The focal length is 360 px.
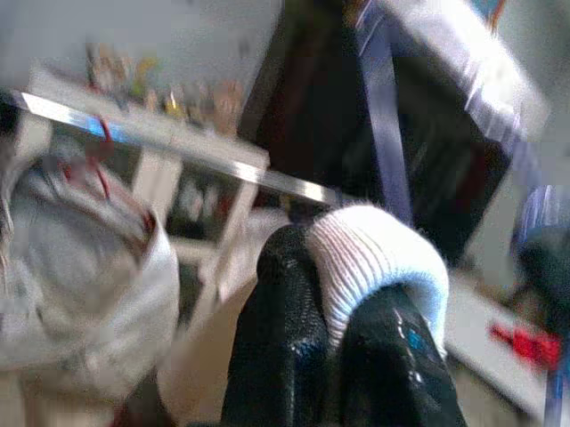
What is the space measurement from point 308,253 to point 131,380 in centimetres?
63.7

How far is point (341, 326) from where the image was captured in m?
0.061

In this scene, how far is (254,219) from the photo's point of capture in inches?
34.37

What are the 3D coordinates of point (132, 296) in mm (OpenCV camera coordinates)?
(-216, 114, 505)

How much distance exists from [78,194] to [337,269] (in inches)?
23.29

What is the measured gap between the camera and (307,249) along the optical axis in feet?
0.226

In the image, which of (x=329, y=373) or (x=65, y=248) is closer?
(x=329, y=373)

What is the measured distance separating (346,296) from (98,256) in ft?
1.982

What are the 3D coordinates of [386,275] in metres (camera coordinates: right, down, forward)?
(0.017, 0.010, 0.062)

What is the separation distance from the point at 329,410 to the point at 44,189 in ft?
2.062

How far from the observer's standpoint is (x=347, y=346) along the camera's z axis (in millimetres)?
61

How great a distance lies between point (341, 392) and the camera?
0.205 ft

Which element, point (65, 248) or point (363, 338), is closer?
point (363, 338)

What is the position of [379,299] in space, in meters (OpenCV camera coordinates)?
(0.016, 0.015, 0.063)

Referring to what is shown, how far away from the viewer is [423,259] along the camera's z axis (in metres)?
0.067

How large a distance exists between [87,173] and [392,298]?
59.3 cm

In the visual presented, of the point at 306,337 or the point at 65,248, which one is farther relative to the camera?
the point at 65,248

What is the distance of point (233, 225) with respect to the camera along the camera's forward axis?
87.2 centimetres

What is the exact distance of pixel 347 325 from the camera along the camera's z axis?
0.061m

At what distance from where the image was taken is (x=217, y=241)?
88.8 cm
